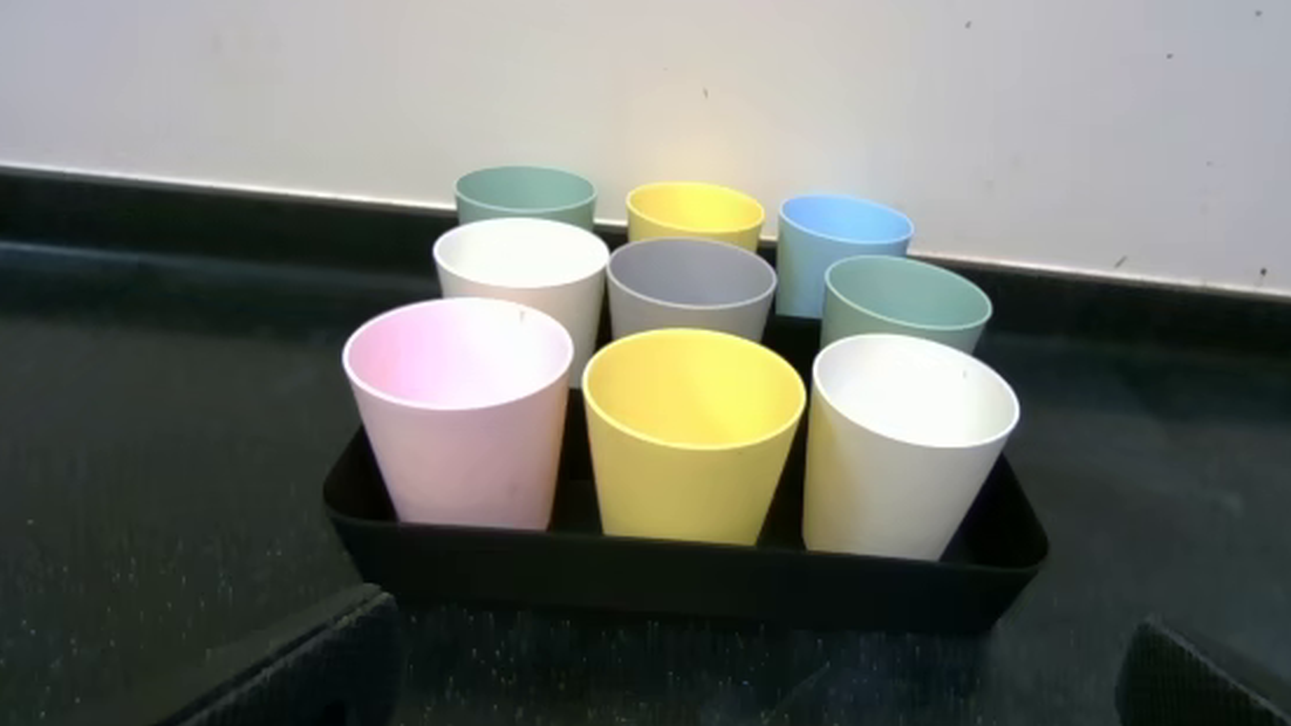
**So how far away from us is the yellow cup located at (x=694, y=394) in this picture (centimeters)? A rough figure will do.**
Approximately 29 centimeters.

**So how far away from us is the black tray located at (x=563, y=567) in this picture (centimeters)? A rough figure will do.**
Approximately 26 centimeters.

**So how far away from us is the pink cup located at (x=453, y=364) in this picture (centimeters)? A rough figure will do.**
Approximately 28 centimeters.

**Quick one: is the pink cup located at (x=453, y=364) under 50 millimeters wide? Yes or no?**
No

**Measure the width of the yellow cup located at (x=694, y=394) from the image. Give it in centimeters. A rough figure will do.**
Approximately 6 centimeters.

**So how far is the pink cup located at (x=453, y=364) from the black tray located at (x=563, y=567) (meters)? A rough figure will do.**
roughly 0.09 meters

